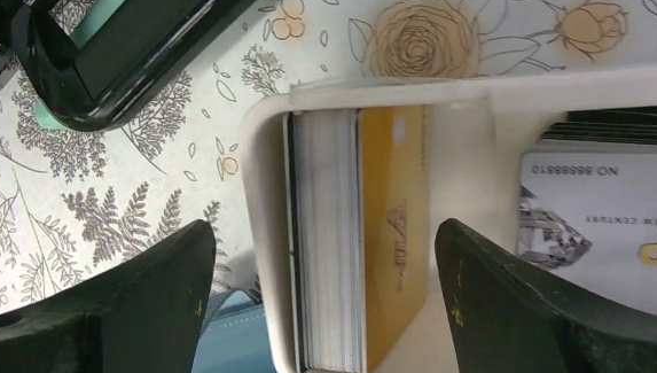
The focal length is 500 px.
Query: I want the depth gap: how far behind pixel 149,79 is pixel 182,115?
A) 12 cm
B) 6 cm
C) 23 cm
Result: B)
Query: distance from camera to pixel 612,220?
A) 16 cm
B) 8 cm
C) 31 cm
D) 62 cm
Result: A)
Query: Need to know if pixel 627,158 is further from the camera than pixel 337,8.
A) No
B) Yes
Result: A)
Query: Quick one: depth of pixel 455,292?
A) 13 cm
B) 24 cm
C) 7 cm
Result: A)
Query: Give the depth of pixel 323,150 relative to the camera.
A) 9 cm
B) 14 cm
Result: B)
